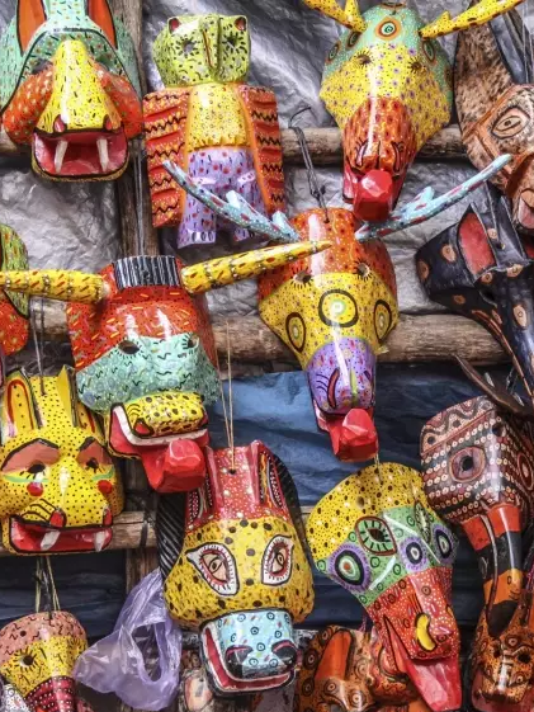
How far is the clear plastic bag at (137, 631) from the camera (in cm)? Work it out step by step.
Edges: (160, 571), (76, 680)
True size ≈ 24.5 cm
Size in the image = √((160 - 76)² + (680 - 571)²) = 138 px
Focal length ≈ 1360 px
Depth = focal length × true size / size in the image = 1360 × 24.5 / 138 = 241.4 cm
